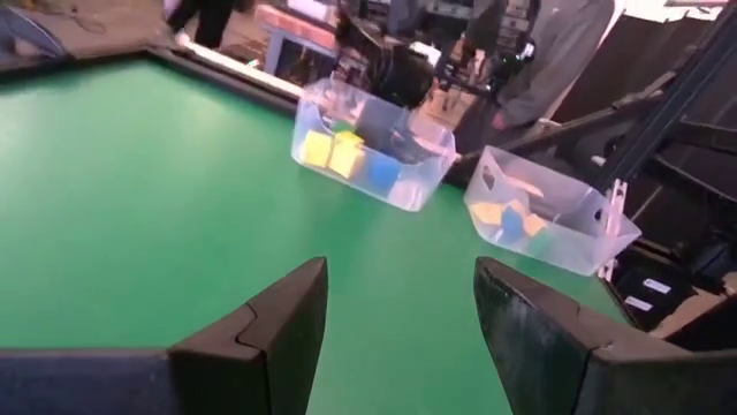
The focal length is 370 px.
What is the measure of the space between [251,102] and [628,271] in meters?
0.664

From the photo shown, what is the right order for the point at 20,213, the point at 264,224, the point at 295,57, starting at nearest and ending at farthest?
the point at 20,213 < the point at 264,224 < the point at 295,57

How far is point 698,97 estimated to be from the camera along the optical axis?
0.481 meters

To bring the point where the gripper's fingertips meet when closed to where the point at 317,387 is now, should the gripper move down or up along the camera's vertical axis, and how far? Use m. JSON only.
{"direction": "down", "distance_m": 0.089}

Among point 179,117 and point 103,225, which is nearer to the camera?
point 103,225

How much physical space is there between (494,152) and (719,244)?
410 millimetres

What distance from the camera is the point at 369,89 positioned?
53.5cm

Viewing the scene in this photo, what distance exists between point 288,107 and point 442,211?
0.923 feet

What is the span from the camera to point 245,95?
56.6 centimetres

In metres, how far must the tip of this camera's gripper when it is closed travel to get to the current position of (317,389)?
0.153

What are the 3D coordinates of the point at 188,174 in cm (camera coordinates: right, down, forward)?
(-17.6, -3.5, 35.8)

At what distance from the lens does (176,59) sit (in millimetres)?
560

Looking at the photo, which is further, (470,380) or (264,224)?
(264,224)

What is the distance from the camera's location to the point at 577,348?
0.062 m

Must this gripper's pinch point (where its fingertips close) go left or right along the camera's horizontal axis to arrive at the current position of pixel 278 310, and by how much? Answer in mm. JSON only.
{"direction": "left", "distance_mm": 28}

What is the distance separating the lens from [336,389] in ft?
0.758

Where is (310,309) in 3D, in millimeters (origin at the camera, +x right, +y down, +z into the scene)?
(-13, 22, 83)

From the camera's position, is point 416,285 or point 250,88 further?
point 250,88

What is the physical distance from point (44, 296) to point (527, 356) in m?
0.258

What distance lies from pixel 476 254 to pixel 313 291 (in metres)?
0.377

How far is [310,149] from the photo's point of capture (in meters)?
0.440

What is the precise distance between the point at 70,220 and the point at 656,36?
340.0cm

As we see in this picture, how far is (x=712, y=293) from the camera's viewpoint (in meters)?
0.629

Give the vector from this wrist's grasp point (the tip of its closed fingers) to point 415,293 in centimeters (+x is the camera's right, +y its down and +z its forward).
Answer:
(3.0, 5.5, 22.6)

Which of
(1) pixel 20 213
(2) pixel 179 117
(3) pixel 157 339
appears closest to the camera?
(3) pixel 157 339

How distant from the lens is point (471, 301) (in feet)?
1.173

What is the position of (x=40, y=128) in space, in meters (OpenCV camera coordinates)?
(-0.298, -0.074, 0.333)
